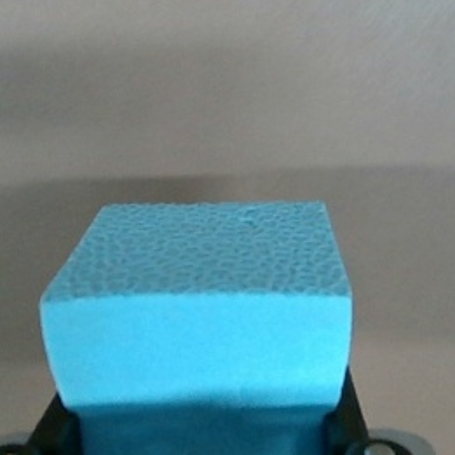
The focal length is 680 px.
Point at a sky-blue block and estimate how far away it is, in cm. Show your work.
Position in the image: (199, 318)
Opposite edges: (56, 381), (342, 381)
Span in pixels = 342 - 56 = 286 px
True span ≈ 5.3 cm
Depth = focal length * true span / span in pixels = 680 * 5.3 / 286 = 12.6 cm
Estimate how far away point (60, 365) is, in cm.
12.4
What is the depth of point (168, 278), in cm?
12.8
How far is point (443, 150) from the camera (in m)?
0.247
